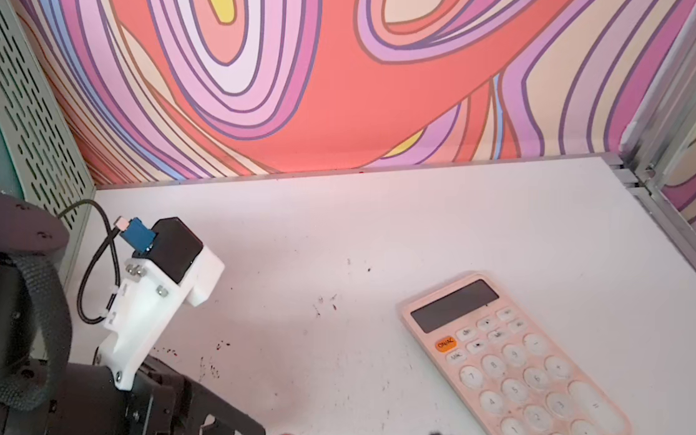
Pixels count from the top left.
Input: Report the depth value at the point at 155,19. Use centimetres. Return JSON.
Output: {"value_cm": 43.5}
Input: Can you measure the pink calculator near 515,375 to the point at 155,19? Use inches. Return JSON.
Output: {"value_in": 18.5}
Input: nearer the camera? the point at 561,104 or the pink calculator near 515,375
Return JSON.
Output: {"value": "pink calculator near 515,375"}
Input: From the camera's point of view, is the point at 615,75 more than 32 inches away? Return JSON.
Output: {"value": false}
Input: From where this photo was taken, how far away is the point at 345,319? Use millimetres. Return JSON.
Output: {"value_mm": 402}
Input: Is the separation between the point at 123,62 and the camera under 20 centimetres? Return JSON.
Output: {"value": false}
